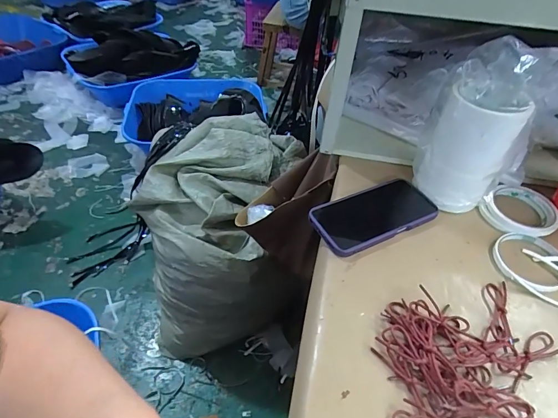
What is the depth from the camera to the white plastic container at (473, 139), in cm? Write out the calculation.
Opposite edges: (413, 185), (534, 104)
Physical size across the line of sight ≈ 18.1 cm
Size in pixels = √((534 − 413)² + (185 − 104)²) = 146 px
Focal length ≈ 370 px
Distance = focal length × physical size ÷ size in pixels = 370 × 18.1 ÷ 146 = 45.9 cm
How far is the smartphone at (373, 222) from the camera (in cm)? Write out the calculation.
Opposite edges: (320, 236), (423, 194)
Physical size across the line of sight ≈ 14.4 cm
Size in pixels = √((423 − 320)² + (236 − 194)²) = 111 px
Distance = focal length × physical size ÷ size in pixels = 370 × 14.4 ÷ 111 = 48.0 cm
